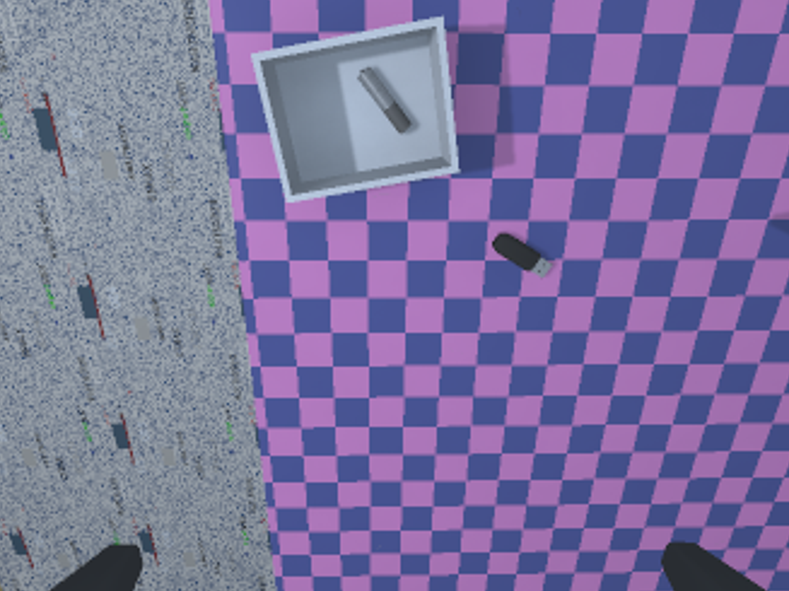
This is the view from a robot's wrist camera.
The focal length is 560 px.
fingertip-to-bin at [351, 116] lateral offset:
left by 1.9 cm
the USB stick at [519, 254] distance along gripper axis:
33.4 cm
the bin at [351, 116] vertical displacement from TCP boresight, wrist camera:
up by 4.5 cm
